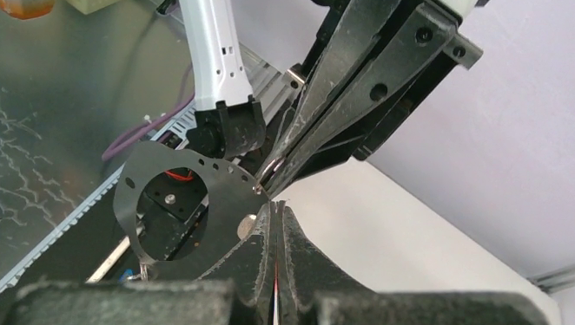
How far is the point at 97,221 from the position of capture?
463 millimetres

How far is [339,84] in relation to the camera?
0.191 meters

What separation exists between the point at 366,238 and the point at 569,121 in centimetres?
39.3

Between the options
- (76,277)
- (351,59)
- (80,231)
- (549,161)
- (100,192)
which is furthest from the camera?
(549,161)

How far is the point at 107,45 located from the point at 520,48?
2.199ft

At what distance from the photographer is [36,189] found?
0.450 metres

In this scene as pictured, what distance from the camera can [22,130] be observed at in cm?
48.0

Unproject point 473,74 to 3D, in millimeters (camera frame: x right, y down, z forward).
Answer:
(320, -150, 649)

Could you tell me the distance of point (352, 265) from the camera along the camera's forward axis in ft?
2.010

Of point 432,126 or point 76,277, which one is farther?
point 432,126

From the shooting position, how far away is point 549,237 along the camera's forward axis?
31.23 inches

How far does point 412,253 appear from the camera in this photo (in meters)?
0.690

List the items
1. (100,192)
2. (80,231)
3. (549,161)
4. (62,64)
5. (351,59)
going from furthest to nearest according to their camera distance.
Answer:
1. (549,161)
2. (62,64)
3. (100,192)
4. (80,231)
5. (351,59)

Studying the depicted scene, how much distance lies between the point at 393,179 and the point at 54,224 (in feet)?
2.191

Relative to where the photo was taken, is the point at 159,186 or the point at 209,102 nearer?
the point at 209,102

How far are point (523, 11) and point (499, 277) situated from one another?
514mm

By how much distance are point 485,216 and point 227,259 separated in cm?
86.4

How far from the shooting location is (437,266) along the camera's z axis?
70.3 centimetres

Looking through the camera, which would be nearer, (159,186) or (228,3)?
(228,3)

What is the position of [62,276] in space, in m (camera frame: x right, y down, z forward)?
(-0.255, 0.129, 0.414)

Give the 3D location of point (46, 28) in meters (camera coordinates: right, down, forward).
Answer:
(-0.381, -0.213, 0.583)

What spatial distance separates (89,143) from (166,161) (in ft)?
1.209

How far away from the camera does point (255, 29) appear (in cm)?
75.5
